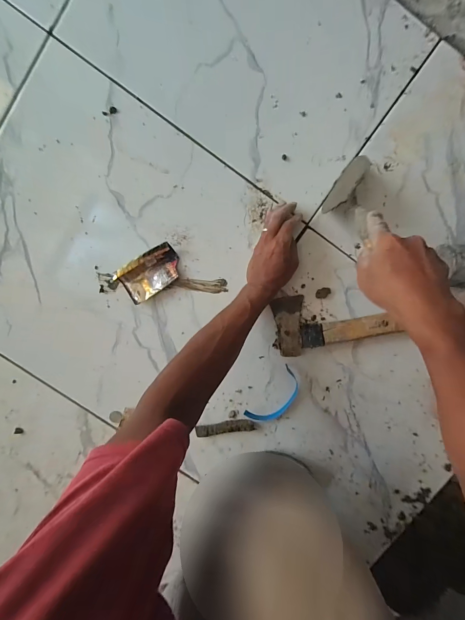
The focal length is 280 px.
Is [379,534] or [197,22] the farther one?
[379,534]

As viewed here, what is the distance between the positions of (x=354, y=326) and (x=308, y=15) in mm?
495

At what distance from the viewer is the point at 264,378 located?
0.510 metres

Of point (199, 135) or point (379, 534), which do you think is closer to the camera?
point (199, 135)

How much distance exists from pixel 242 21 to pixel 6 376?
71.7cm

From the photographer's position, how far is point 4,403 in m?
0.518

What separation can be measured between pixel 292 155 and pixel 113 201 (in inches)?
12.07

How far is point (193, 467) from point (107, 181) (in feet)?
1.754

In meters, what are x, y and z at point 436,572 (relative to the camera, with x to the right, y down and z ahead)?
(0.366, 0.471, 0.502)

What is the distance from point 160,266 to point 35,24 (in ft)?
1.356

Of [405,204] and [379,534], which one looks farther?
[379,534]

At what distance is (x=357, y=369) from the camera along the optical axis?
0.504m

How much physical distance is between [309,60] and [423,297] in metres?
0.425

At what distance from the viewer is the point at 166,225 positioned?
0.475 meters

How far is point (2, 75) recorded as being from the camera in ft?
1.463

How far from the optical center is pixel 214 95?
1.490 ft

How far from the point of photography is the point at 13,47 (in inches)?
17.24

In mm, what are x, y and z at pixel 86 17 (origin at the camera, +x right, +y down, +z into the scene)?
(-227, -455, 435)

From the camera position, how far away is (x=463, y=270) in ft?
1.338

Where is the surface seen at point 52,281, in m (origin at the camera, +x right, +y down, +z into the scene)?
(-0.312, -0.049, 0.484)

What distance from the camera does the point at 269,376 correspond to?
50.8cm
